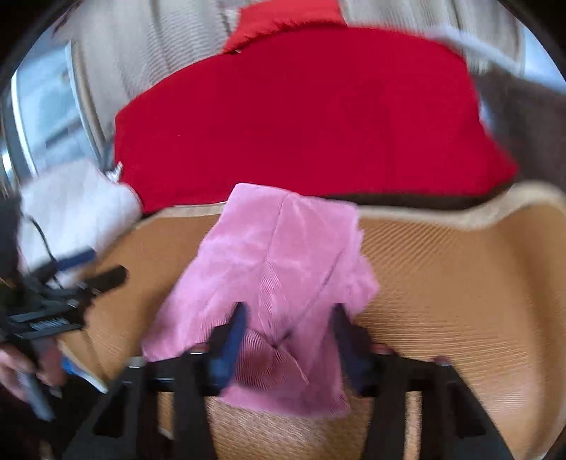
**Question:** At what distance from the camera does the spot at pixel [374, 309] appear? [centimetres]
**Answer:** Approx. 25.1 cm.

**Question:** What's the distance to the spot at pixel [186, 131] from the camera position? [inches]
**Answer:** Approx. 22.2 in.

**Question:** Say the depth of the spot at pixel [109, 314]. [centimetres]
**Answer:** Approx. 31.7 cm.

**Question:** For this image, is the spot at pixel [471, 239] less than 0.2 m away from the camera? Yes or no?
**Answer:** No.

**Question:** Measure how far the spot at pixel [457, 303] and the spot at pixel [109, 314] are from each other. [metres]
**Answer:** Approx. 0.601 m.

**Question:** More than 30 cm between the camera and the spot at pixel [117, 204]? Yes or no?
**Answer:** Yes.

